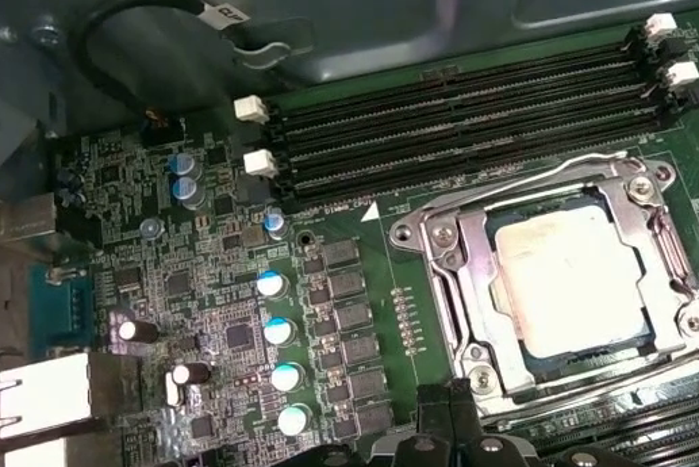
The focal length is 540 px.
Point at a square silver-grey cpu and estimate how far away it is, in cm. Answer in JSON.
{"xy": [572, 275], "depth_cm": 16.9}
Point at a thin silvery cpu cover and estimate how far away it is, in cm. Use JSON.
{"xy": [460, 260], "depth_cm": 17.4}
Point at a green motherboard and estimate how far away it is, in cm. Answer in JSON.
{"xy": [215, 301], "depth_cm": 17.3}
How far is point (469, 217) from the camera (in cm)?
17.7
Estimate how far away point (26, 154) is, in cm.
17.1
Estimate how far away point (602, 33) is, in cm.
20.6
